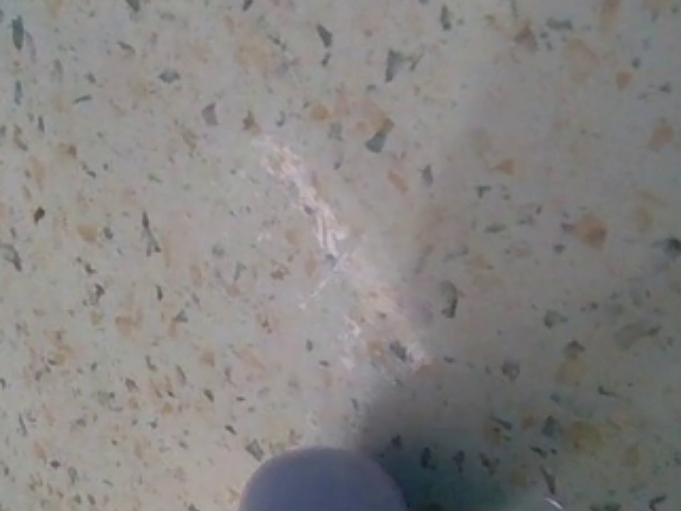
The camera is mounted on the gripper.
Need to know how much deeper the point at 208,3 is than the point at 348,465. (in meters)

0.022 m

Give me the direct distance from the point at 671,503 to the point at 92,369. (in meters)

0.096 m

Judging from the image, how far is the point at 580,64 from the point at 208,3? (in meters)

0.052 m

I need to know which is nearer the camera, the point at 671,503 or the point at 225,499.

the point at 671,503

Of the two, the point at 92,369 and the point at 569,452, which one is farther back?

the point at 92,369

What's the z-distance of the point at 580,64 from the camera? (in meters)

0.090 m

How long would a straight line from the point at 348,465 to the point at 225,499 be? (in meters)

0.045 m

